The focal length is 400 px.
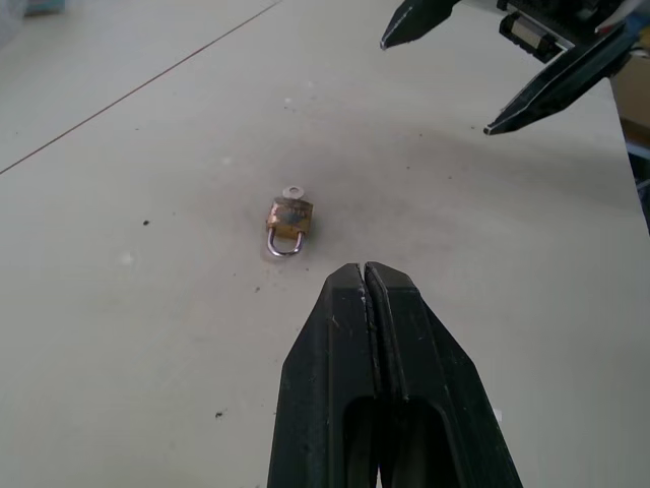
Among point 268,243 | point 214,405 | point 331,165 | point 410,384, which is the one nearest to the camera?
point 410,384

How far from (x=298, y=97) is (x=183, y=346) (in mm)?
230

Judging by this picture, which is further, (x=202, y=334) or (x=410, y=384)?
(x=202, y=334)

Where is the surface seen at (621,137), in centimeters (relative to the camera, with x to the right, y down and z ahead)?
(27.9, -10.3, 37.3)

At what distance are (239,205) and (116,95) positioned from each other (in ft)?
0.486

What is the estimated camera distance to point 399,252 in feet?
0.767

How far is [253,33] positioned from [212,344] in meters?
0.338

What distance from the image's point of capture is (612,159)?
34.6 centimetres

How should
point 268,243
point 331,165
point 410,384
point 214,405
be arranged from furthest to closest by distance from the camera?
point 331,165 > point 268,243 > point 214,405 > point 410,384

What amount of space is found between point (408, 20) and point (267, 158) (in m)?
0.120

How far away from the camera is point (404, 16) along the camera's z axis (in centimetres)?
20.7

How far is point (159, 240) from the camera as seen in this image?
8.41 inches

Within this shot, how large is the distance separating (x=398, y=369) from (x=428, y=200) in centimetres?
21.8

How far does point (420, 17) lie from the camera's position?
0.690 ft

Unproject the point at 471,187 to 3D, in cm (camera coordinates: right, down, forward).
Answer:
(10.3, -4.1, 28.3)

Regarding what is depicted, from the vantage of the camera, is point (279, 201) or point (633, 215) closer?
point (279, 201)

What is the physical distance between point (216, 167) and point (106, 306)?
0.371 feet

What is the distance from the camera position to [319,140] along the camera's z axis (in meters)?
0.293

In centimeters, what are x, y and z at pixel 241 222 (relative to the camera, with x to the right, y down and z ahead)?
(-4.8, -1.4, 23.1)

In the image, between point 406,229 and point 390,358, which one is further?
point 406,229

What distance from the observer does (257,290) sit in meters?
0.203

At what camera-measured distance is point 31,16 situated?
0.347 meters

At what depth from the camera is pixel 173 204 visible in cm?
23.2
